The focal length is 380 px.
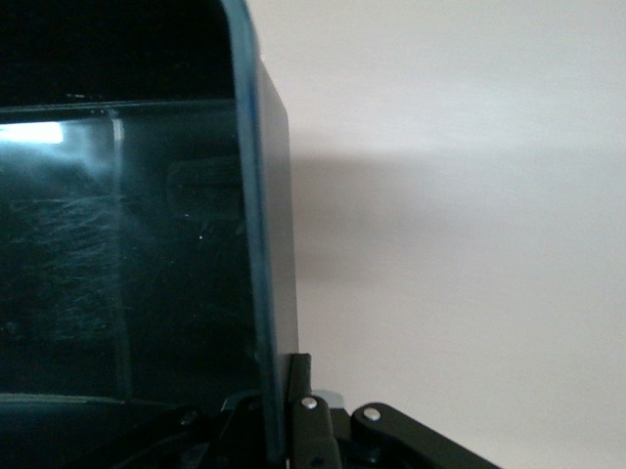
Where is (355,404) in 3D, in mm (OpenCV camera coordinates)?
(42, 176, 395)

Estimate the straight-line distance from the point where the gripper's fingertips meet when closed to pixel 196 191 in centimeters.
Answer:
10.6

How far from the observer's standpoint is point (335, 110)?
1.103ft

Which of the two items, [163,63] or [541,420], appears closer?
[163,63]

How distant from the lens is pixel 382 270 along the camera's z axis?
358 millimetres

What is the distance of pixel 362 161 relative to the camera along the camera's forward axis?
341 millimetres

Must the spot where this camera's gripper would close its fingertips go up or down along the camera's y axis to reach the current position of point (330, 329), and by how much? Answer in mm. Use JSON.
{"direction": "down", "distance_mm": 35}

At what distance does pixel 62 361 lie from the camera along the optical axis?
22.2 centimetres

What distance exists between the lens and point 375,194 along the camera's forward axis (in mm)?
345

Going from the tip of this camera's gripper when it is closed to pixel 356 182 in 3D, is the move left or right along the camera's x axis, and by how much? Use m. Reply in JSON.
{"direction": "right", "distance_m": 0.048}

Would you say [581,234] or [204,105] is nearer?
[204,105]

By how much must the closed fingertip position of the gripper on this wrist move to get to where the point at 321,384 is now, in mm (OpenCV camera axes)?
(17, 96, 233)

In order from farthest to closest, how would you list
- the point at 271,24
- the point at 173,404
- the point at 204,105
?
the point at 271,24
the point at 173,404
the point at 204,105

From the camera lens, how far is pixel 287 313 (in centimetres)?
13.3

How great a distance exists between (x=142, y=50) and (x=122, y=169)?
8.0cm

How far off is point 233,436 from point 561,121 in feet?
1.10

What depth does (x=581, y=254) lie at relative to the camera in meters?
0.32

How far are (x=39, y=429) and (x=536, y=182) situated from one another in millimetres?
394

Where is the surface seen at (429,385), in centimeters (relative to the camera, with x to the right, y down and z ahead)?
(11.4, 14.9, 37.4)

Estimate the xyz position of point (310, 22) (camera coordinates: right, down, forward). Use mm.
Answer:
(-4, -185, 325)

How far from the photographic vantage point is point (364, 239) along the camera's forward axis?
14.01 inches

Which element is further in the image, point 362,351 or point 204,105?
point 362,351

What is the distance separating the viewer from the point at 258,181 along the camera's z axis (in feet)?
0.29

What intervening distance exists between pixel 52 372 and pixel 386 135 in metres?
0.30

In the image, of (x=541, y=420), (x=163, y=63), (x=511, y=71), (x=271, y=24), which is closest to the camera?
(x=163, y=63)

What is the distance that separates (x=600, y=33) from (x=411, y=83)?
0.14 meters
